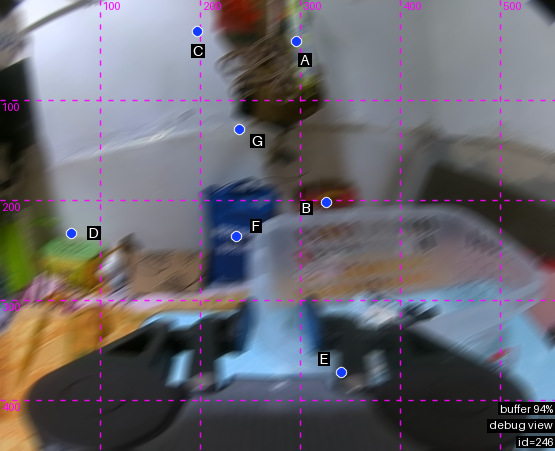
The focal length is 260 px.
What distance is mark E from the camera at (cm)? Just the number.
6.5
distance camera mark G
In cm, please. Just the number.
86.1
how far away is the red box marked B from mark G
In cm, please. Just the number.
44.7
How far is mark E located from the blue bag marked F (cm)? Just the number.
82.7
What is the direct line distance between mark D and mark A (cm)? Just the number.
107.2
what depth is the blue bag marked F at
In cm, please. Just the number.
87.3
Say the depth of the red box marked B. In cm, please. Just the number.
103.0
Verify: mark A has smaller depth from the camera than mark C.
yep
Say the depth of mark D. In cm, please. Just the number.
81.6
